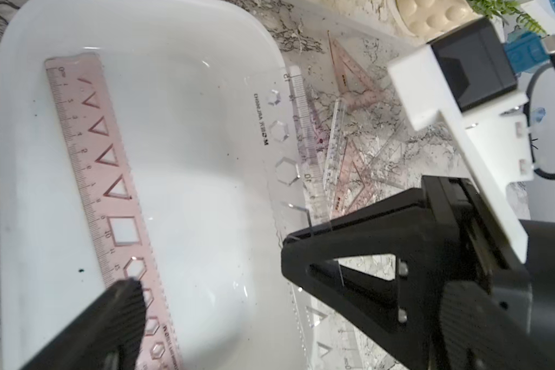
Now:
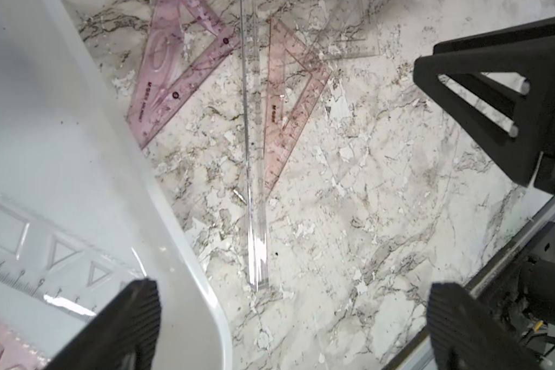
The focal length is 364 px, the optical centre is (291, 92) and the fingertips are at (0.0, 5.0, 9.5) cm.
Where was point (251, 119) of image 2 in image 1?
[325, 201]
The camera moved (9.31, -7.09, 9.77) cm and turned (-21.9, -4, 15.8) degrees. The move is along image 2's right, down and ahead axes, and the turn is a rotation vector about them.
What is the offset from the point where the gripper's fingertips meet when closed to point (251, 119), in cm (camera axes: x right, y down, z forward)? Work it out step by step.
Same point in image 1: (325, 201)
Lens distortion: small
With the camera's turn undone = (325, 201) rotated by (21.9, 4, -15.8) degrees = (358, 44)
Parallax in x = 358 - 251 = 107 px
Pixels from centre = 358 - 291 = 67 px
Depth = (focal length × move right - pixels from centre × move ahead) / parallax = (364 × 9.31 - 67 × 9.77) / 107 = (3388.84 - 654.59) / 107 = 2734.25 / 107 = 25.6 cm
Right of the camera = (x - centre x) × depth / focal length = (251 - 291) × 25.6 / 364 = -2.8 cm
Down from the camera = (y - centre y) × depth / focal length = (119 - 92) × 25.6 / 364 = 1.9 cm
Offset = (right, down, depth) - fingertips = (-2.8, 1.9, 25.6) - (0.0, 5.0, 9.5) = (-2.8, -3.1, 16.1) cm
Would the fingertips close on that exact spot? no
